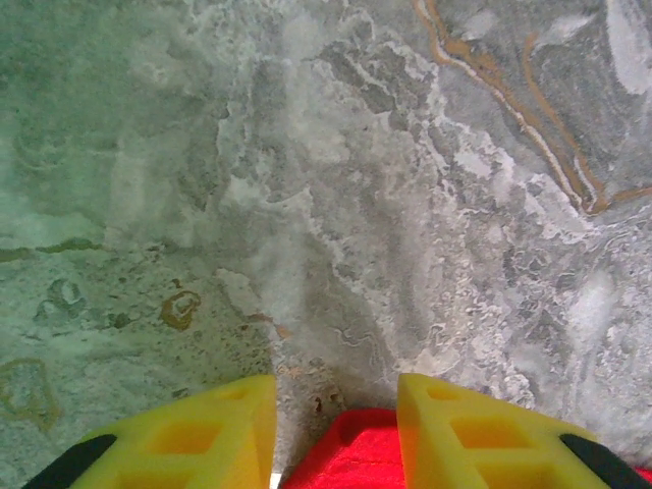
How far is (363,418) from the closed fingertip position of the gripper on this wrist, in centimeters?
0.9

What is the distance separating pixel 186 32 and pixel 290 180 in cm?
3.2

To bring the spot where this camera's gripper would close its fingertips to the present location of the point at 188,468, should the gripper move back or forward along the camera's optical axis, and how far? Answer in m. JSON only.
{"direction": "back", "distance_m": 0.035}

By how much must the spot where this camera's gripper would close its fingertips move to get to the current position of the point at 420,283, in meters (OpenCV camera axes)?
(0.020, -0.026, 0.003)

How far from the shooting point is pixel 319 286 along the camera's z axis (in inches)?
3.51

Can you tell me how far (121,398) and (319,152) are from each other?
66 mm

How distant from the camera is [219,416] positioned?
2.79 inches

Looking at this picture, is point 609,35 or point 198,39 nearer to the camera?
point 198,39

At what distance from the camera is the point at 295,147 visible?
8.0 centimetres

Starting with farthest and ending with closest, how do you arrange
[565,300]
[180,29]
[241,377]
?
[565,300] → [241,377] → [180,29]

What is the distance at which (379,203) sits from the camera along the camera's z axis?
3.47 inches

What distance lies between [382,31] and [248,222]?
4.7 cm

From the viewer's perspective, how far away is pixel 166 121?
0.07 meters

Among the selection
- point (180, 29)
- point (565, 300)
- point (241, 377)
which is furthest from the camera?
point (565, 300)

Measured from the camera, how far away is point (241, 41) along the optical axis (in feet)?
0.24

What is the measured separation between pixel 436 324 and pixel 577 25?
0.251ft

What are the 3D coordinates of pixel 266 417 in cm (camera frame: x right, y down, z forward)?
(-1.3, 3.4, 7.8)

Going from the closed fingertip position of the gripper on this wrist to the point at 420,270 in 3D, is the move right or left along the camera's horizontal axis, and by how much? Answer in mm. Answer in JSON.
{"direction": "right", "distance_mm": 20}

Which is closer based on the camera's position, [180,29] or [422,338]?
[180,29]

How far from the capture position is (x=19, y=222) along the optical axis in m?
0.07

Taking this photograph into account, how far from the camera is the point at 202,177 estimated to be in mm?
77

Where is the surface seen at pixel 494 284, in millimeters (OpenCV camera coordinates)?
(42, 10, 102)

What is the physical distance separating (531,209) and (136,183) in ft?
0.30

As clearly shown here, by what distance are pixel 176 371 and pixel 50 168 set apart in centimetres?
4.6

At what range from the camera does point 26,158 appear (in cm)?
6.8

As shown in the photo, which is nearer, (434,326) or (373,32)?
(373,32)

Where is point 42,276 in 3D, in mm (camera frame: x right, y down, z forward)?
(-54, 6, 73)
